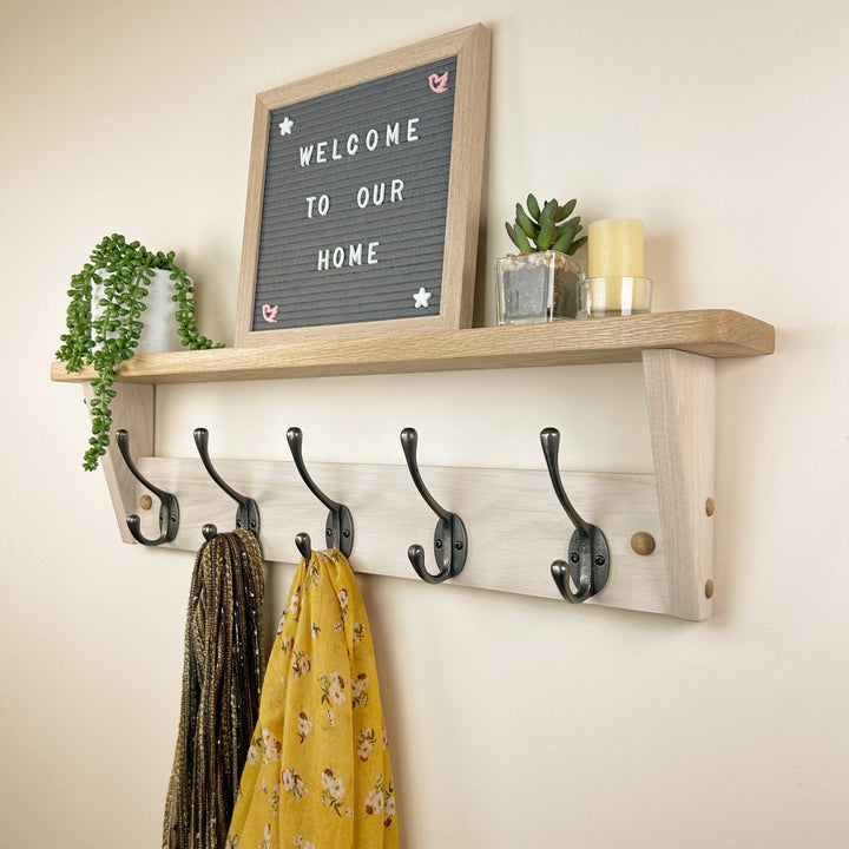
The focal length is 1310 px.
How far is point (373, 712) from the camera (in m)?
1.398
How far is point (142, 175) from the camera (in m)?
1.738
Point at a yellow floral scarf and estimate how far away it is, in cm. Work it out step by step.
Pixel: (318, 728)
Edge pixels: (311, 848), (330, 551)
Apparent span = √((330 − 311)² + (848 − 551)²) = 298 px
Physical span ≈ 31.5 cm
Distance from the camera = focal length × physical span / apparent span = 1310 × 31.5 / 298 = 138.5 cm
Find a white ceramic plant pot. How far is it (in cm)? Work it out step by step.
Pixel: (152, 315)
Edge pixels: (98, 283), (179, 349)
Apparent span = √((179 − 98)² + (349 − 283)²) = 104 px
Physical span ≈ 12.6 cm
Distance from the camera = focal length × physical span / apparent span = 1310 × 12.6 / 104 = 158.7 cm
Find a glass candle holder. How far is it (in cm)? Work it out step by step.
Pixel: (613, 296)
Edge pixels: (578, 300), (651, 294)
Apparent span = √((651 − 578)² + (300 − 294)²) = 73 px
Physical span ≈ 6.7 cm
Distance from the camera = focal length × physical span / apparent span = 1310 × 6.7 / 73 = 120.2 cm
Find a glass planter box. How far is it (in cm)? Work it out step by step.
Pixel: (537, 287)
Edge pixels: (497, 296), (580, 276)
Apparent span = √((580 − 497)² + (296 − 276)²) = 85 px
Physical span ≈ 8.2 cm
Distance from the camera = focal length × physical span / apparent span = 1310 × 8.2 / 85 = 126.4 cm
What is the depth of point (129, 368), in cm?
153.7
